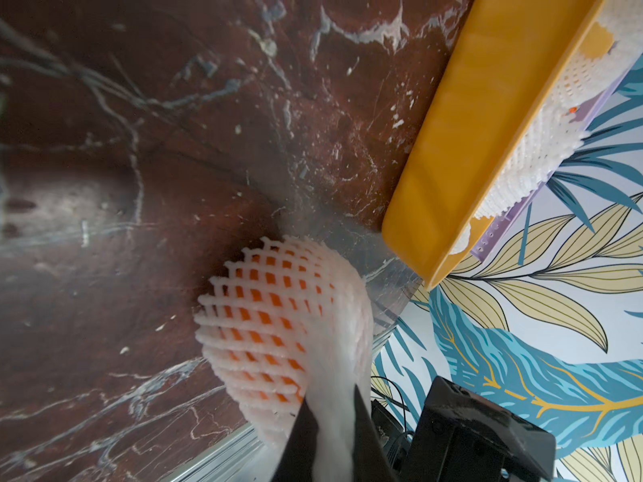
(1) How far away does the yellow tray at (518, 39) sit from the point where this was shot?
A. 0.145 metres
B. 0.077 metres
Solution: A
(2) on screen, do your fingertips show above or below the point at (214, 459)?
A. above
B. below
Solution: A
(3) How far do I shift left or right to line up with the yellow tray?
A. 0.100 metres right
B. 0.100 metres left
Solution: A
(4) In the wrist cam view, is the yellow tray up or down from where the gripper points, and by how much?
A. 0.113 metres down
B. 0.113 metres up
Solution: B
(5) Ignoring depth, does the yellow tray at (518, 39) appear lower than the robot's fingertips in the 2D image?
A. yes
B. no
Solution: B
